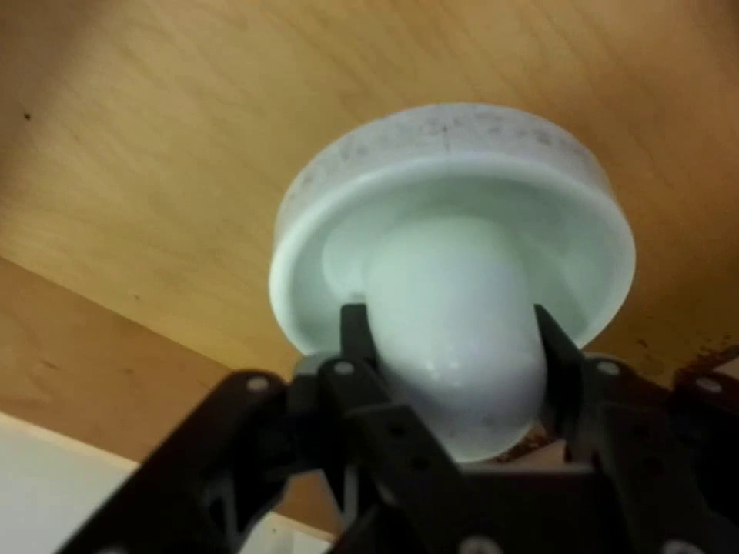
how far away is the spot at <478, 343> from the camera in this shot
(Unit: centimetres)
Looks like 13.5 cm.
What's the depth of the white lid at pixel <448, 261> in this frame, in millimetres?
Around 147 mm.
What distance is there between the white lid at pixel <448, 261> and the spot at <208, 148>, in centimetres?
I'd say 18.0 cm.
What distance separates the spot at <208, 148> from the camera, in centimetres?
Depth: 28.2 cm.
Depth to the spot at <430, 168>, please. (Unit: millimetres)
Roughly 132 mm.
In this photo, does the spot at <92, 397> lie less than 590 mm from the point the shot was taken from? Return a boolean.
True
